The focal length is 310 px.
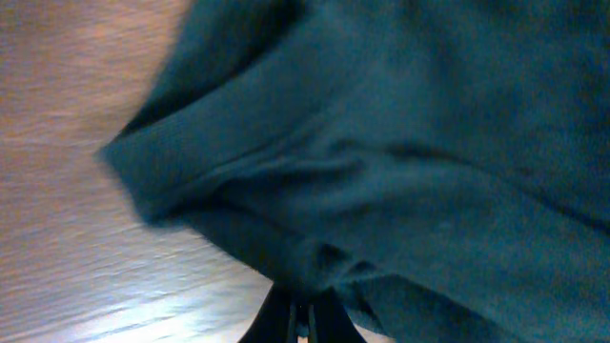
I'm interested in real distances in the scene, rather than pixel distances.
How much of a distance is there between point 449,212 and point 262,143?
63 mm

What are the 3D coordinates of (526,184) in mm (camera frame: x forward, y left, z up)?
(100, -72, -4)

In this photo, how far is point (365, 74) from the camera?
0.092m

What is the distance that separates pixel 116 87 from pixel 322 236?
78mm

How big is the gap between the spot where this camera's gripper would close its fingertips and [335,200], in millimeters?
27

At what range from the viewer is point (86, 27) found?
0.092 meters

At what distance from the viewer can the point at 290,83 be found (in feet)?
0.302

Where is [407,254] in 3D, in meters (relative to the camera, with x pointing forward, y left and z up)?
(0.098, -0.032, -0.026)

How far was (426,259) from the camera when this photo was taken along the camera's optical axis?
0.323 ft

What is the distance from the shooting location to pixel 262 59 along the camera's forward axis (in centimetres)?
9.1

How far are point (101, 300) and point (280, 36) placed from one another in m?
0.102

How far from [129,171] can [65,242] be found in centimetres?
3.4

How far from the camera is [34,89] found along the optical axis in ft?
0.307

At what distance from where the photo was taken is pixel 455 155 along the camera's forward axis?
98 millimetres

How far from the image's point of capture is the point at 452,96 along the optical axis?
9.7 cm

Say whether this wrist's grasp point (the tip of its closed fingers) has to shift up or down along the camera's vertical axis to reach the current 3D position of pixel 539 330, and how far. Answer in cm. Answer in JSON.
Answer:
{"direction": "down", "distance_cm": 1.9}

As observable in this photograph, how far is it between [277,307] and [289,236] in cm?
3.0

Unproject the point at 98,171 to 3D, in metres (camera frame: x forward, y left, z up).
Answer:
(0.096, 0.065, 0.000)

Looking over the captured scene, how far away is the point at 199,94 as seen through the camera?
92 millimetres

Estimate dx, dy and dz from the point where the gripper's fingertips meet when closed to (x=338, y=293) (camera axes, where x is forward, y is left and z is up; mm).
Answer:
(4, -12, -5)

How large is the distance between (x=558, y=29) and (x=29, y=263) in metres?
0.184

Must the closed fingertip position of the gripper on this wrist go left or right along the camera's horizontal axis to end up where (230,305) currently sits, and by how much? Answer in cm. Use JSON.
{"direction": "left", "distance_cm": 2.4}
